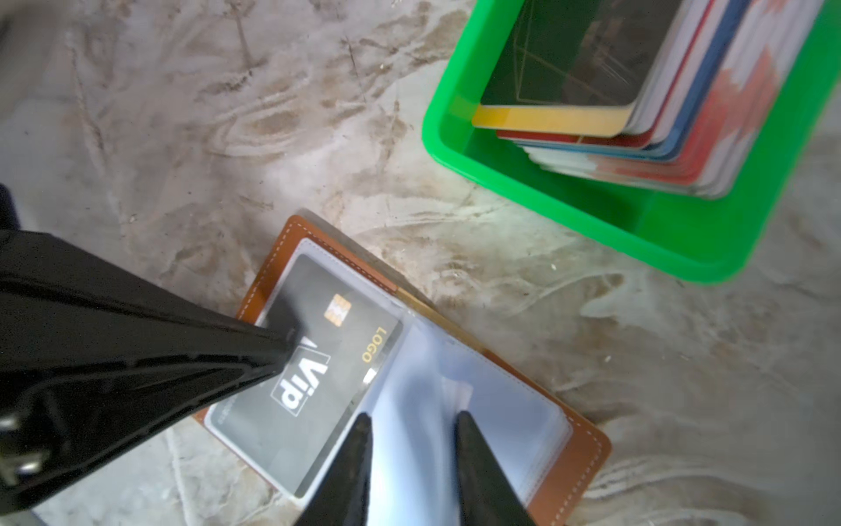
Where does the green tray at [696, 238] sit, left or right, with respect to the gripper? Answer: right
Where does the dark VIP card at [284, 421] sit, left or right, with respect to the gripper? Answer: left
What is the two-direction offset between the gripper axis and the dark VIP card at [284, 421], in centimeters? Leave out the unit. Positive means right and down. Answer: -5.7, 2.8
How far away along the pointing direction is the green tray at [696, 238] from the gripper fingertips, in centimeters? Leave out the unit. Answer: 2.0
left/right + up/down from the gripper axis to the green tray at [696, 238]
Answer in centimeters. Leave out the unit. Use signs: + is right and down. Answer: 8.4, -5.4
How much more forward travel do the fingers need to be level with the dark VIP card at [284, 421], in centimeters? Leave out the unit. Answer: 2.3
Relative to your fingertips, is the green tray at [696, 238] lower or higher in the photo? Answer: higher
